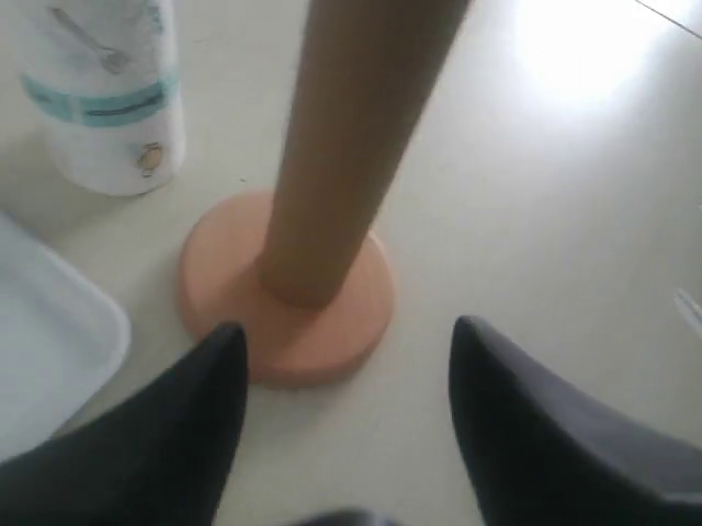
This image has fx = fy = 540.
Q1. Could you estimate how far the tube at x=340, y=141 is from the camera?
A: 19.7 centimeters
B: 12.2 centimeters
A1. A

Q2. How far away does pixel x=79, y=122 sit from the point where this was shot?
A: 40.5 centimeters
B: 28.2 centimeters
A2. B

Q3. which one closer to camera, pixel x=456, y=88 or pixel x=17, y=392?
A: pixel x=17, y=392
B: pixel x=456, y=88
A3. A

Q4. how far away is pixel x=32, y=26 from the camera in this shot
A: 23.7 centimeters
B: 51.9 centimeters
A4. A

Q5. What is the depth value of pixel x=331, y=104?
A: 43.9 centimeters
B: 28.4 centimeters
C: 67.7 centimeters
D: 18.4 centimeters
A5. D

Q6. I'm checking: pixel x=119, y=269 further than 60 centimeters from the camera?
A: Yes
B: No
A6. B

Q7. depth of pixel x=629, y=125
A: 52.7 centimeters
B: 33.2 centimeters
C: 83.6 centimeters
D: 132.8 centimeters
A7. A

